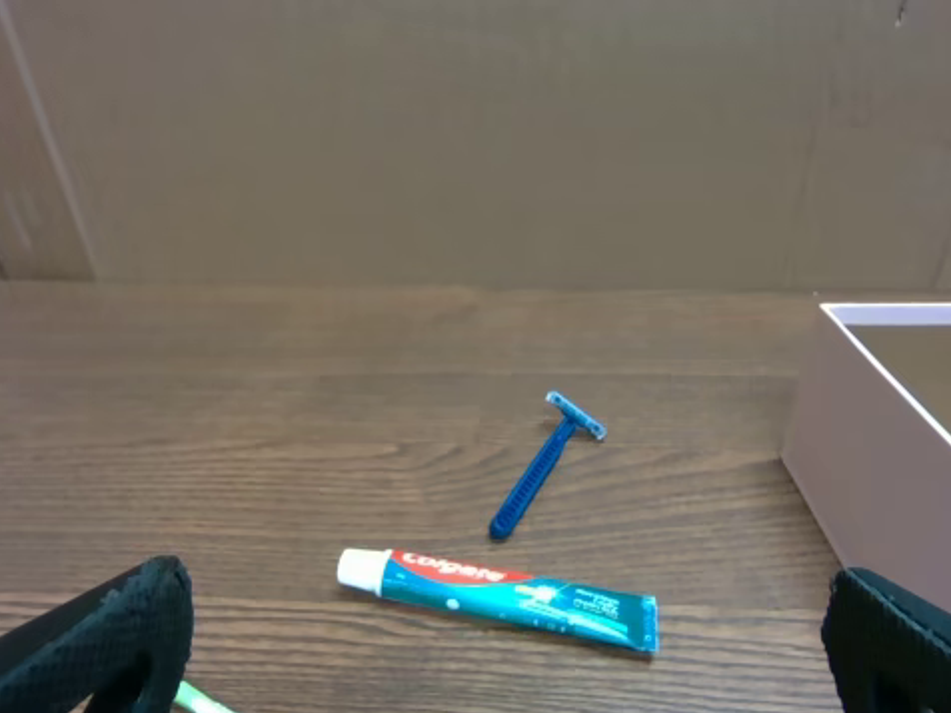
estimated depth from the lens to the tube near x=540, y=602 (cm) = 28
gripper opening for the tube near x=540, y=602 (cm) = 2
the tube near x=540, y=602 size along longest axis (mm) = 144
